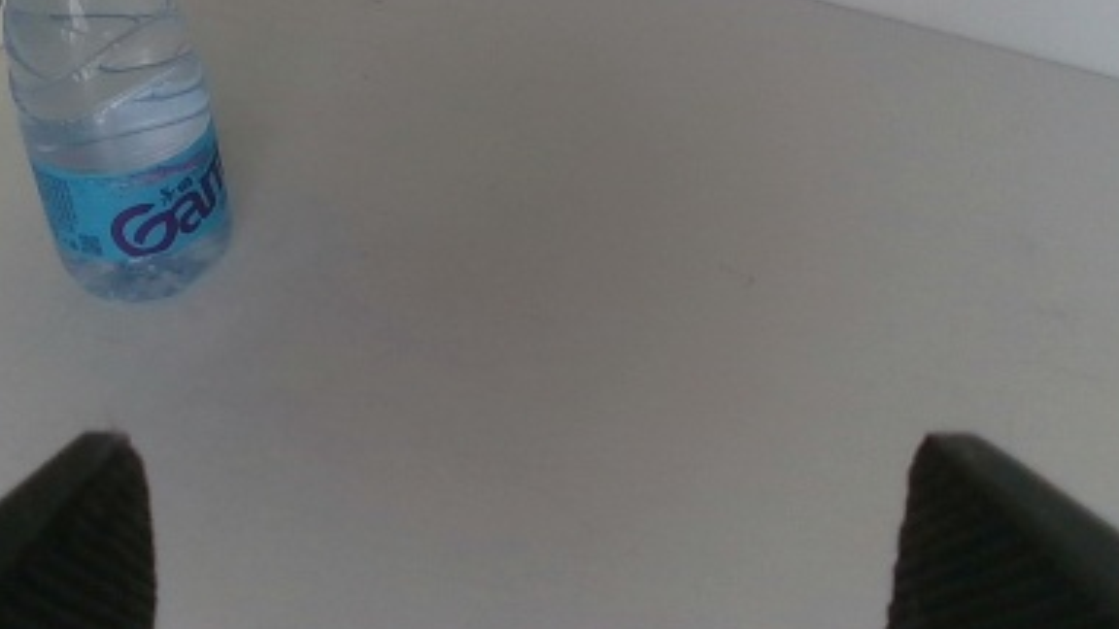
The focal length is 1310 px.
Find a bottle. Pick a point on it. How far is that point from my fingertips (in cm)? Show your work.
Where the fingertips would meet: at (519, 531), depth ≈ 11.9 cm
Bottle: at (112, 97), depth ≈ 43.4 cm
Forward = object depth - fingertip depth = 43.4 - 11.9 = 31.5 cm
Right of the fingertips ≈ -11.5 cm
Down from the fingertips ≈ -5.8 cm
Total distance = sqrt(forward^2 + right^2 + down^2) = sqrt(31.5^2 + (-11.5)^2 + (-5.8)^2) = 34.0 cm
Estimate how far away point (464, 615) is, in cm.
36.5
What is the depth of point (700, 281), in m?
0.482
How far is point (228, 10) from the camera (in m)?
0.685
